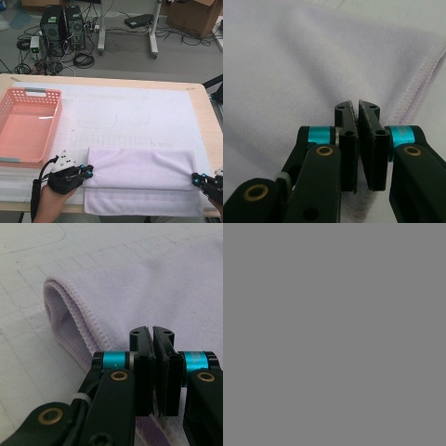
Estimate depth: the towel near column 193, row 302.
Options: 18 cm | 12 cm
18 cm

I'd like the distance from the camera to the spot at pixel column 19, row 412.
Options: 8 cm | 12 cm
12 cm

What's the depth to the spot at pixel column 0, row 394?
Options: 24 cm | 13 cm
13 cm

What depth does the camera see the spot at pixel column 140, row 268 at?
Options: 12 cm | 20 cm
20 cm

